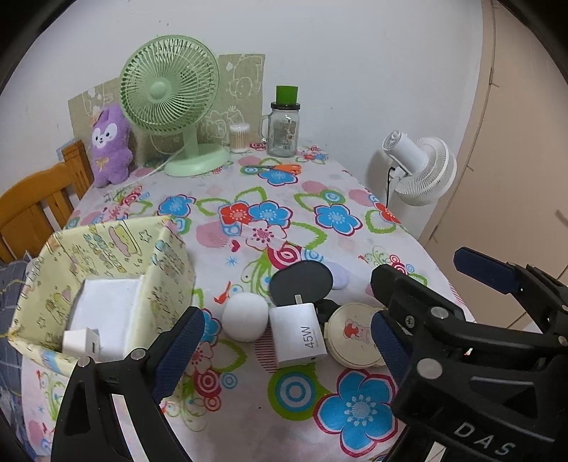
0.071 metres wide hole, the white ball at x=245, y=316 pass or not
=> Yep.
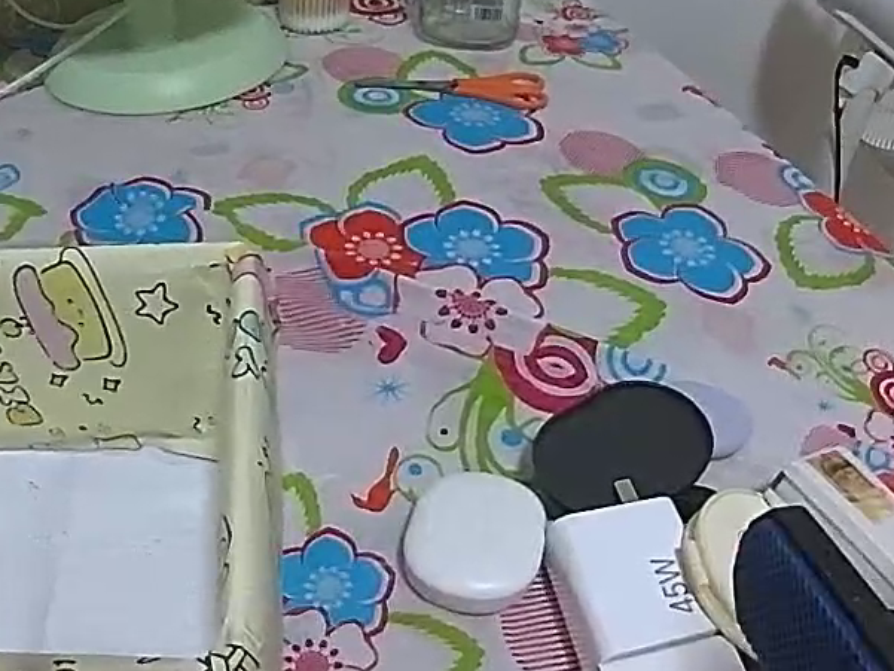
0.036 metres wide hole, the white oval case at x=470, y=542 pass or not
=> Nope.
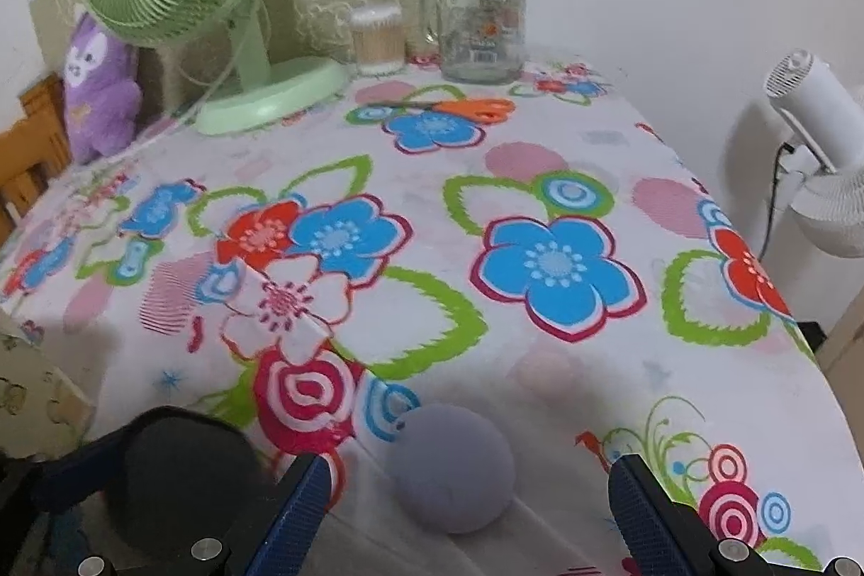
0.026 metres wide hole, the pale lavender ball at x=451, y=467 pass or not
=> Nope.
